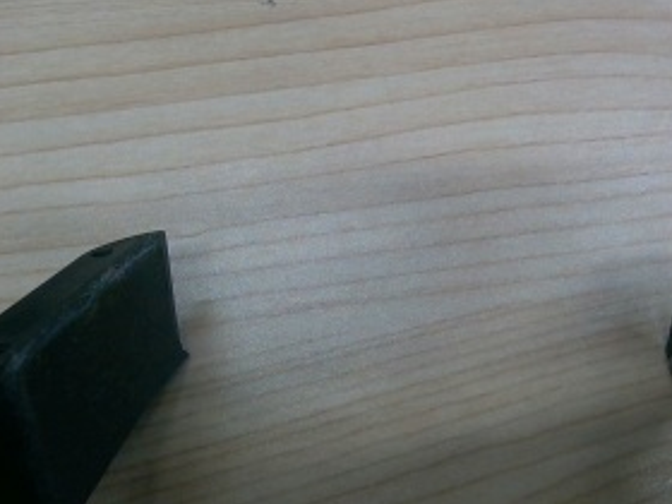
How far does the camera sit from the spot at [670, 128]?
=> 4.4 inches.
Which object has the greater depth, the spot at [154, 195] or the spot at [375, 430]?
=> The spot at [154, 195].
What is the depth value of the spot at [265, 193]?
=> 4.4 inches.
